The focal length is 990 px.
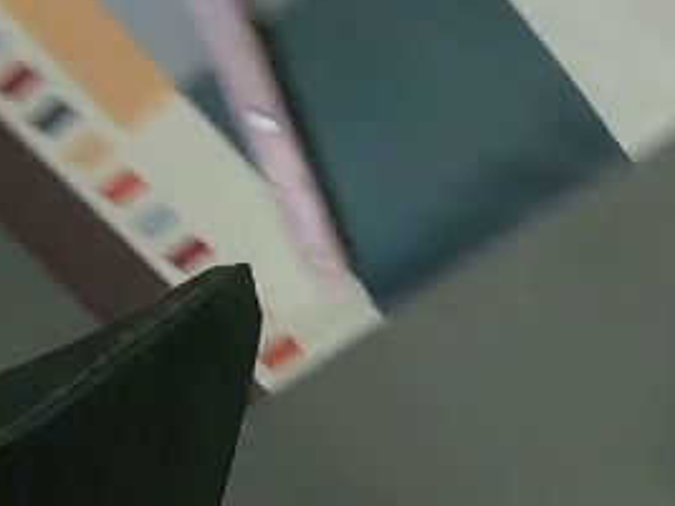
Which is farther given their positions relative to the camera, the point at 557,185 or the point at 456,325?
the point at 456,325

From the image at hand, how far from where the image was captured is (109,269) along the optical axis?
0.330m

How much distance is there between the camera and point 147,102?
295mm

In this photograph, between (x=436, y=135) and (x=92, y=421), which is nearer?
(x=92, y=421)

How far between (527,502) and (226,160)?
0.494 ft

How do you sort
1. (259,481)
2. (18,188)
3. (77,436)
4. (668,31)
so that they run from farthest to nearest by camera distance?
(259,481)
(18,188)
(668,31)
(77,436)

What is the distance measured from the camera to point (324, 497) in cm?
35.7

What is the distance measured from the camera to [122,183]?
31.2 cm

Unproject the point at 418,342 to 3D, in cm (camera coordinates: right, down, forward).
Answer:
(2.6, 2.8, 31.2)

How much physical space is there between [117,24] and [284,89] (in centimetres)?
4.9

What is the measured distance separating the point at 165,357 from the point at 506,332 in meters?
0.192

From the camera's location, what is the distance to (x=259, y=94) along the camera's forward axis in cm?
27.4

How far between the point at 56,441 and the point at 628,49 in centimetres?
18.9

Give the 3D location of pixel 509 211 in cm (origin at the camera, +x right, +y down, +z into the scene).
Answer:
(4.9, -1.2, 27.8)

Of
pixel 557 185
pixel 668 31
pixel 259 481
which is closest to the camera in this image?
pixel 668 31

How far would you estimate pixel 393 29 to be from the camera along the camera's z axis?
0.261 m

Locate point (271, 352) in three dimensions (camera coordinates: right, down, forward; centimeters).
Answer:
(-2.0, 3.1, 32.8)

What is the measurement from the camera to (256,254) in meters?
0.311

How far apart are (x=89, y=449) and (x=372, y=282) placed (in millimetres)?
202

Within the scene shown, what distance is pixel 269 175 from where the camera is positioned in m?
0.288

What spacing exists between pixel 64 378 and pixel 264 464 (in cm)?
25.5

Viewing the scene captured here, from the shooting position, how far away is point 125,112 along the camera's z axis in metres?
0.299
